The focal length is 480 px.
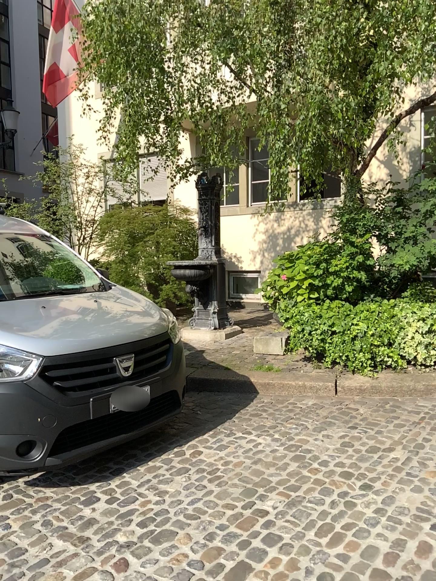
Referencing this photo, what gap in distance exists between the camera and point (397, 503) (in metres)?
2.44

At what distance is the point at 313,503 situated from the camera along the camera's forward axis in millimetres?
2480

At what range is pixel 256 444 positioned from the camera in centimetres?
324

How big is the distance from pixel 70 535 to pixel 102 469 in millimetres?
637

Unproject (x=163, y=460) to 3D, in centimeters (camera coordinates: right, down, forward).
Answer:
(-35, 108, 304)

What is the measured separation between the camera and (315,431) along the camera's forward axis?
11.2 feet

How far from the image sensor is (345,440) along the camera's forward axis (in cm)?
324

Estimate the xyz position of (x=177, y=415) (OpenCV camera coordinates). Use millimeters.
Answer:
(-331, 1004, 3834)

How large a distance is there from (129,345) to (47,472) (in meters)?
0.90

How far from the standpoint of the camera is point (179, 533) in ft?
7.46

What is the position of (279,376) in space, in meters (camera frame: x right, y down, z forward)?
(0.59, 0.86, 4.72)

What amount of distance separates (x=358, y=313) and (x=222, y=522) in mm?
2794

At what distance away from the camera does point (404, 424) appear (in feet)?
11.3

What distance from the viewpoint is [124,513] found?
2461mm

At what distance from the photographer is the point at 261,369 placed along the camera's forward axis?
4.97 metres

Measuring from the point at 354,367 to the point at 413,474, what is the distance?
76.3 inches
